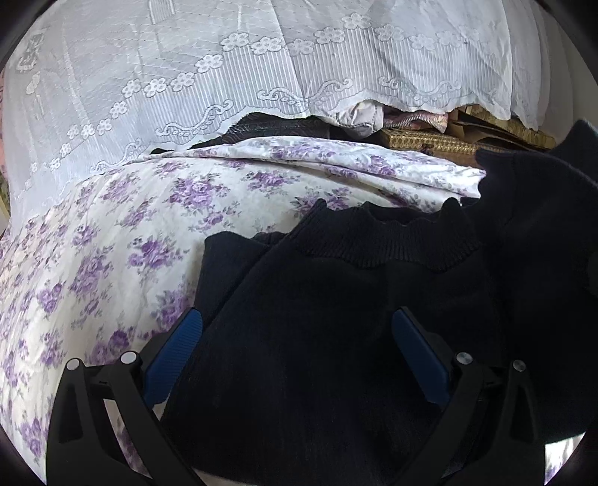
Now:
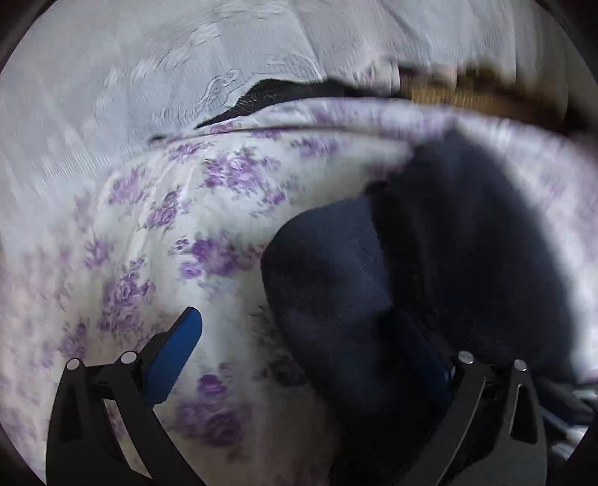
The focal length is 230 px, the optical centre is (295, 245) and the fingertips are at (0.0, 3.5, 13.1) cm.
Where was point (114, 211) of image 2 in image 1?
[105, 206]
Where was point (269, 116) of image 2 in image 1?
[240, 148]
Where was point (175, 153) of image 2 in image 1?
[160, 168]
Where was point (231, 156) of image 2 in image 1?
[197, 179]
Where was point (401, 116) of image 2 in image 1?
[348, 159]
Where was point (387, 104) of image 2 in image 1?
[344, 147]
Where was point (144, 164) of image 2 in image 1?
[137, 173]
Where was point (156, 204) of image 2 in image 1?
[133, 208]
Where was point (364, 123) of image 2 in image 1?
[313, 163]
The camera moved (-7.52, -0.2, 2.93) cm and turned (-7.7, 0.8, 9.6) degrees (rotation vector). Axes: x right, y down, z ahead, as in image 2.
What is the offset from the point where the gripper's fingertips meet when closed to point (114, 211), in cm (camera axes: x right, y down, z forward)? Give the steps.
Match in image 1: (105, 206)
Lens distortion: too large to triangulate
Depth ~ 20.3 cm
Right of the camera ~ -21.0 cm
Down from the camera ~ -3.9 cm
From the fingertips = (right, down, depth) - fingertips = (-21.0, -3.9, 20.3) - (0.0, 3.5, 13.1) = (-21.0, -7.4, 7.2) cm
Between the fingers? no
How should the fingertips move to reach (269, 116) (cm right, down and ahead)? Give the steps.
Match in image 1: (240, 148)
Lens distortion: too large to triangulate
Depth ~ 24.9 cm
Right of the camera ~ -3.2 cm
Down from the camera ~ -15.9 cm
From the fingertips = (right, down, depth) - fingertips = (-3.2, -15.9, 24.9) - (0.0, 3.5, 13.1) = (-3.2, -19.4, 11.8) cm
Between the fingers? no
